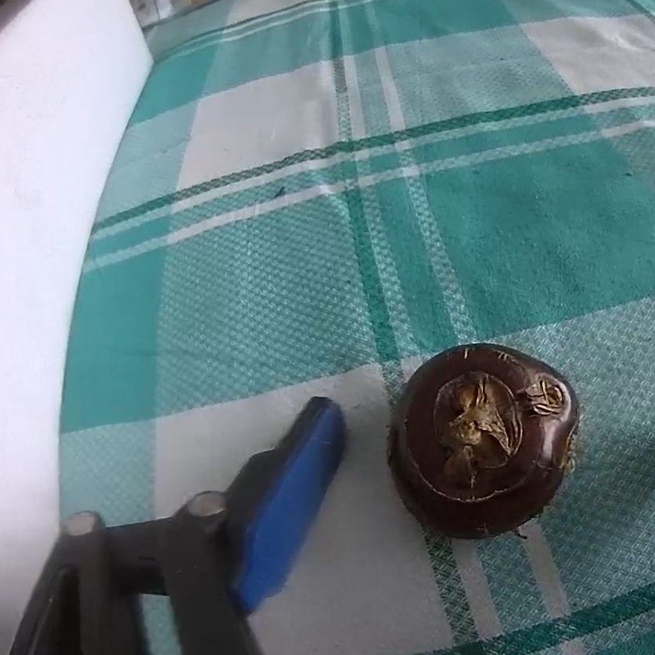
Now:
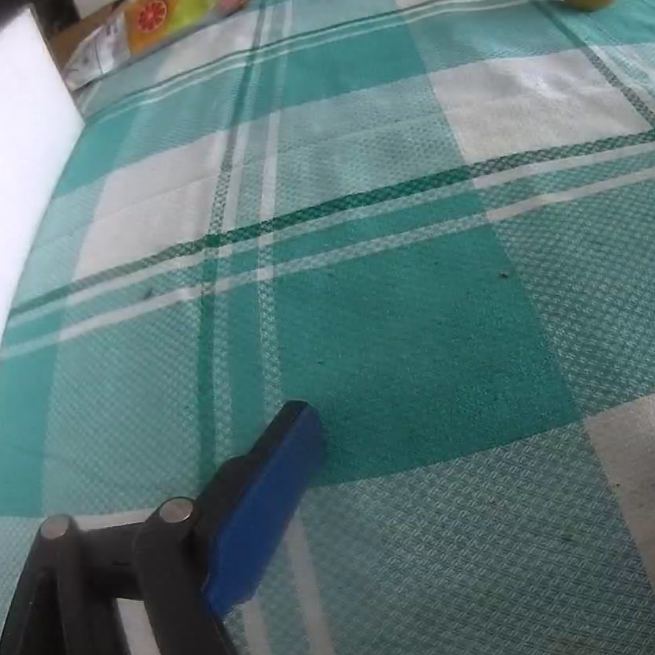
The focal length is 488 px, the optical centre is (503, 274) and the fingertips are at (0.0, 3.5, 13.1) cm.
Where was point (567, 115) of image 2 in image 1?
[647, 64]
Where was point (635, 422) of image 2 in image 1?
out of view
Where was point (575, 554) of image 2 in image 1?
out of view
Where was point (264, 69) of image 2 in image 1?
[352, 13]
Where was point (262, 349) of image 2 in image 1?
[422, 229]
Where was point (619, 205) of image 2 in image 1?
out of view
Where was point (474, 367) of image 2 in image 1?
[621, 237]
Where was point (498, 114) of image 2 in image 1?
[591, 59]
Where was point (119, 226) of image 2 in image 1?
[227, 139]
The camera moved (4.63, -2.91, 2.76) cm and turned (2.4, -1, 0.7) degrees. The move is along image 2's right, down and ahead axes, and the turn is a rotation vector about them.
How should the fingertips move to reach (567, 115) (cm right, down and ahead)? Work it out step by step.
Match in image 1: (647, 64)
Lens distortion: too large to triangulate
Depth ≈ 19.0 cm
Right of the camera ≈ 2.6 cm
Down from the camera ≈ -6.5 cm
Offset = (right, down, depth) - fingertips = (2.6, -6.5, 19.0) - (0.0, 3.5, 13.1) = (2.6, -10.0, 5.9) cm
Is that point where the fingertips would close? no
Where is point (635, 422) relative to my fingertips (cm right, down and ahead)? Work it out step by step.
Match in image 1: out of view, so can't triangulate
Depth ≈ 11.2 cm
Right of the camera ≈ 3.2 cm
Down from the camera ≈ 3.6 cm
Offset = (right, down, depth) - fingertips = (3.2, 3.6, 11.2) - (0.0, 3.5, 13.1) = (3.2, 0.1, -1.9) cm
Is that point where the fingertips would close? maybe
